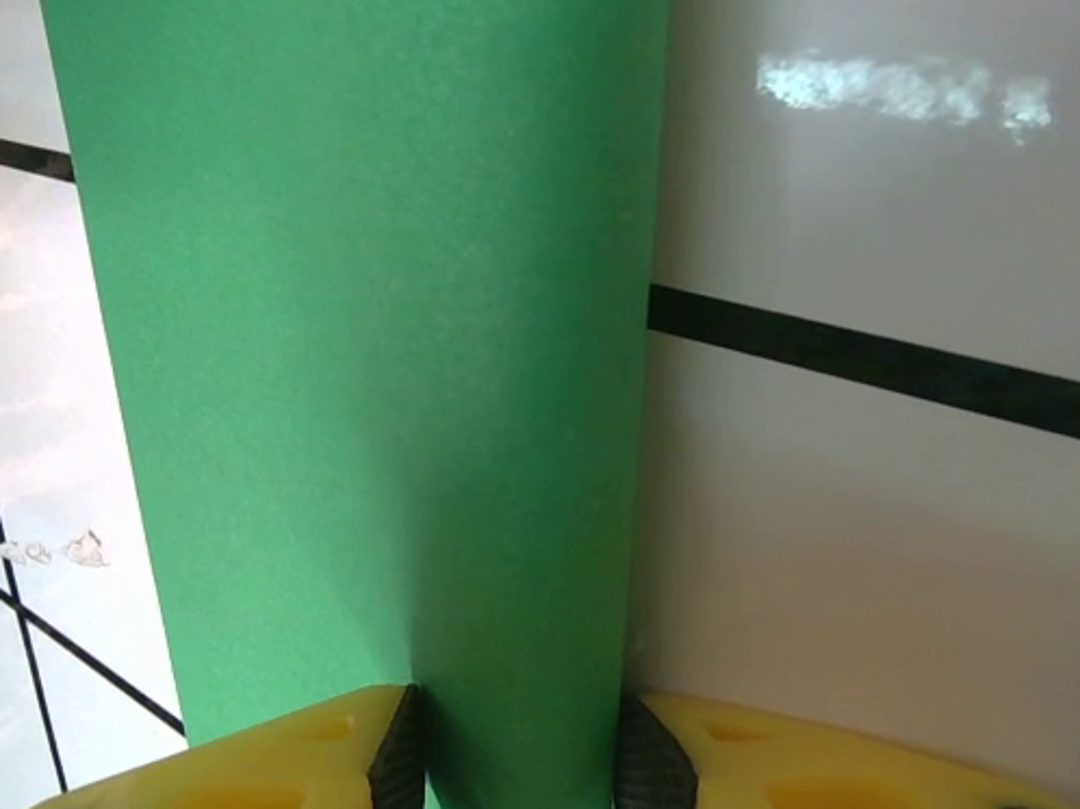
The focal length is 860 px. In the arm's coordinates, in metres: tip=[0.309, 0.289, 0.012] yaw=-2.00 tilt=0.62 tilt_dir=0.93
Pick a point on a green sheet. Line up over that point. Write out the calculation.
Green sheet: at (365, 105)
Spot straight below the gripper: (534, 724)
Error right in the image ≈ -0.012 m
Error up in the image ≈ 0.064 m
Image right, in the arm's axes = (cos(yaw), sin(yaw)) = (cos(-2.00), sin(-2.00)) = (-0.416, -0.909)
Image up, in the arm's axes = (-sin(yaw), cos(yaw)) = (0.909, -0.416)
Move = error right × image right + error up × image up = -0.012 × (-0.416, -0.909) + 0.064 × (0.909, -0.416) = (0.063, -0.016) m
New position = tip + move = (0.309, 0.289) + (0.063, -0.016) = (0.372, 0.273) m
Length of the move = √(0.063² + (-0.016)²) = 0.065 m
Lined up before moving (within 0.02 m)? 0.065 ≥ 0.02, so no
